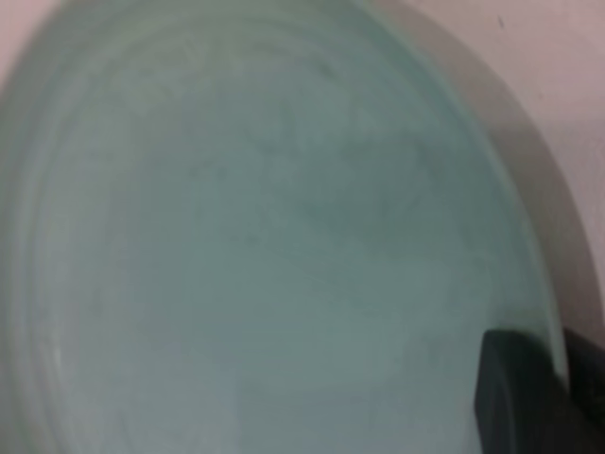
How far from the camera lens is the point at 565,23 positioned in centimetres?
11.9

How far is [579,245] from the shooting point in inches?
4.79

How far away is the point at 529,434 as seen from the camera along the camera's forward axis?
0.09 meters

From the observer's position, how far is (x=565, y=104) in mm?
119

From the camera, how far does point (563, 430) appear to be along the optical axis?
0.09 metres

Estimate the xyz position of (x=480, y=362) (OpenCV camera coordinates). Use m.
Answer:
(0.041, 0.029, 0.130)

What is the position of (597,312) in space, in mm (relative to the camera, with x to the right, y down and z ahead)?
(62, 17, 120)

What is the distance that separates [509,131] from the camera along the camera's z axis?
0.13 m

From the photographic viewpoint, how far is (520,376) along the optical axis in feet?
0.34

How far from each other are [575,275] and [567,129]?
1.21 inches

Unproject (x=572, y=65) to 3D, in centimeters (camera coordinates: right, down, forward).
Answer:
(5.6, -3.4, 11.8)

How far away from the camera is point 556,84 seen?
120 millimetres

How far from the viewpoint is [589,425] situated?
91 mm
